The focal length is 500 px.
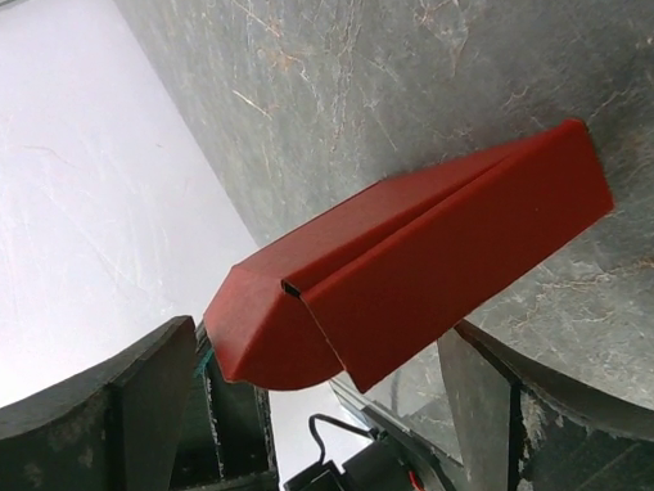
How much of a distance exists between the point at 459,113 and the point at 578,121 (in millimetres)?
46

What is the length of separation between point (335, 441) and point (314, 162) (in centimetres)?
63.6

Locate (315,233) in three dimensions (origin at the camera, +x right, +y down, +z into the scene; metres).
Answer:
(-0.004, -0.004, 0.156)

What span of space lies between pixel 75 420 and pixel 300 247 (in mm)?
77

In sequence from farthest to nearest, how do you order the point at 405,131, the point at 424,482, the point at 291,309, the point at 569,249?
1. the point at 424,482
2. the point at 405,131
3. the point at 569,249
4. the point at 291,309

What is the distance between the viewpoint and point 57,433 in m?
0.071

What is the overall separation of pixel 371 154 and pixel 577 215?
0.408ft

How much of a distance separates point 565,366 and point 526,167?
0.097m

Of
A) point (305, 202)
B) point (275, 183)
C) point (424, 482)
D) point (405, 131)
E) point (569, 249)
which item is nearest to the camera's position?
point (569, 249)

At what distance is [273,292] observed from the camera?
10.8 cm

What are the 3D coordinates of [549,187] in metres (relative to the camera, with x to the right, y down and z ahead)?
(0.053, -0.014, 0.120)

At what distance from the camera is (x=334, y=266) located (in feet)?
0.365

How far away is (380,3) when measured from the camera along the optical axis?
0.168m

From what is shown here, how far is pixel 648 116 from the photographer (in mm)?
106

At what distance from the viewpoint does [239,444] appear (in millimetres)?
224

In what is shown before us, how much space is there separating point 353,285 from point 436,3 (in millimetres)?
90

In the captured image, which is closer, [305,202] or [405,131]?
[405,131]

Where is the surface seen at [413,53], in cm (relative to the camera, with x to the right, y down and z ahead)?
(2.8, -6.3, 16.7)

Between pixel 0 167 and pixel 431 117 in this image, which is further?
pixel 0 167

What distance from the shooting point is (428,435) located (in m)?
0.414

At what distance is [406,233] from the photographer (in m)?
0.111

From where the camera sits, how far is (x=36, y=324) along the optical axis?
720 millimetres

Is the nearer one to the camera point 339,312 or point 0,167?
point 339,312
